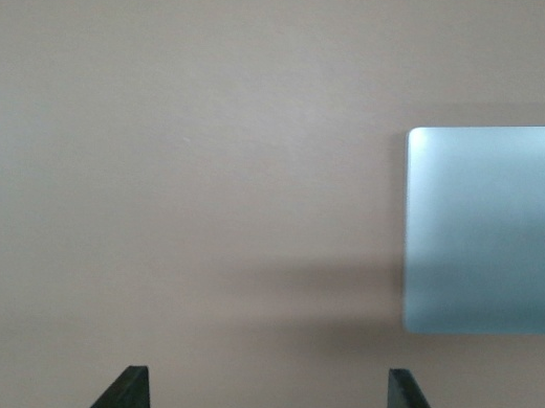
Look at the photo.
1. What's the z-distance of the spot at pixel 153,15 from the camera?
16.7in.
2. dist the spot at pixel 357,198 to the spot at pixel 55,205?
12.7in.
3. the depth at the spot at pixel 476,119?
15.5in.
